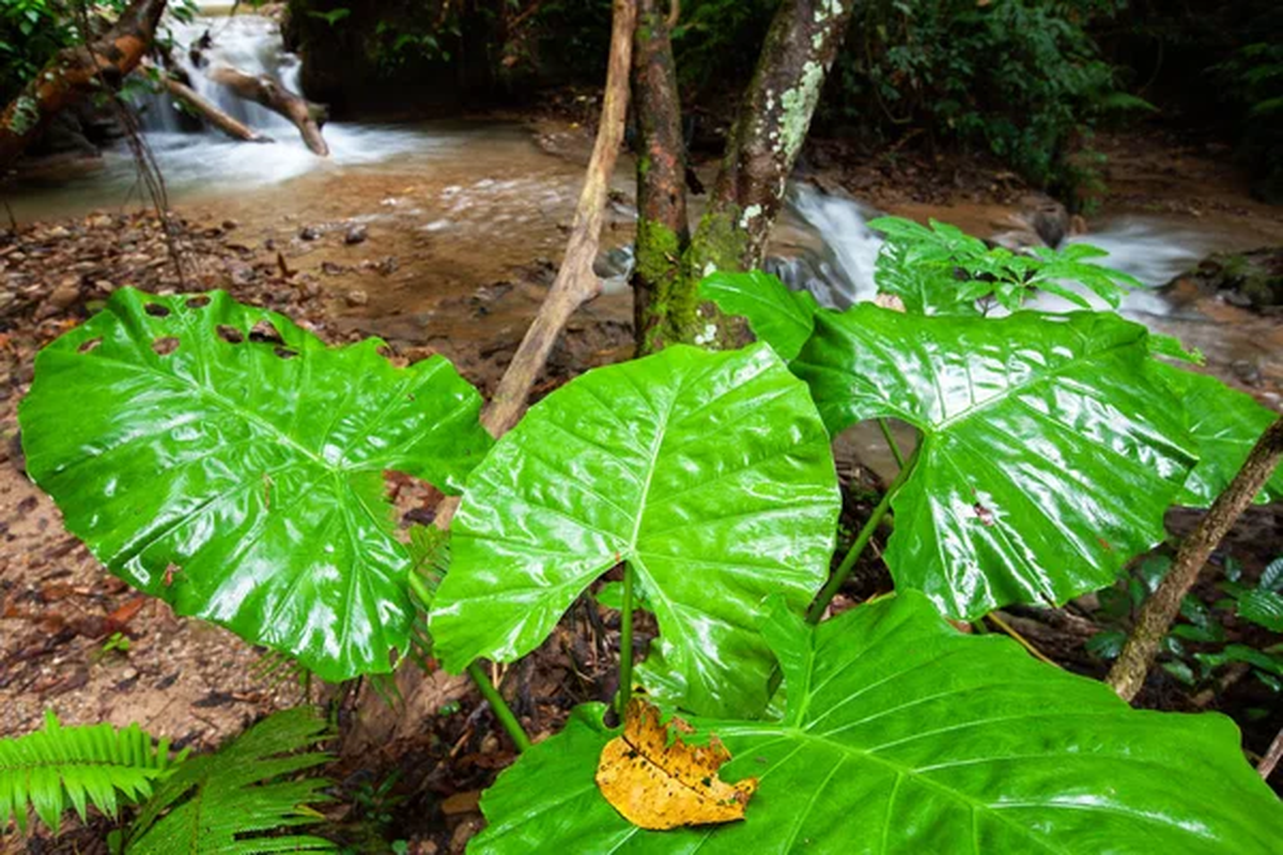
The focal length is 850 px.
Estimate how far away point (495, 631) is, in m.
0.707
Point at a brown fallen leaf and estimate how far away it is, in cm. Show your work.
Location: (668, 774)
Edge pixels: (606, 744), (743, 811)
Apparent span = sqrt((743 - 606)^2 + (811 - 744)^2) = 153 px
Physical span: about 10.2 cm
Depth = focal length * physical span / apparent span = 850 * 10.2 / 153 = 56.7 cm
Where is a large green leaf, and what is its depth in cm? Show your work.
Location: (246, 469)
Edge pixels: (37, 370), (405, 550)
Apparent span = sqrt((405 - 37)^2 + (550 - 370)^2) = 410 px
Physical span: about 40.2 cm
Depth = focal length * physical span / apparent span = 850 * 40.2 / 410 = 83.3 cm
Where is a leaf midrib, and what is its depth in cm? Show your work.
Location: (225, 407)
Edge pixels: (69, 351), (347, 469)
Apparent span = sqrt((347 - 69)^2 + (469 - 351)^2) = 302 px
Physical span: about 31.5 cm
Depth = focal length * physical span / apparent span = 850 * 31.5 / 302 = 88.7 cm
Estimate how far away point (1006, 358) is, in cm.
90.0
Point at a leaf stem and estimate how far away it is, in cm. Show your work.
Location: (482, 680)
Edge pixels: (411, 571), (527, 747)
Apparent span = sqrt((527 - 411)^2 + (747 - 571)^2) = 211 px
Physical span: about 21.6 cm
Depth = focal length * physical span / apparent span = 850 * 21.6 / 211 = 87.0 cm
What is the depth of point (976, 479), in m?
0.819
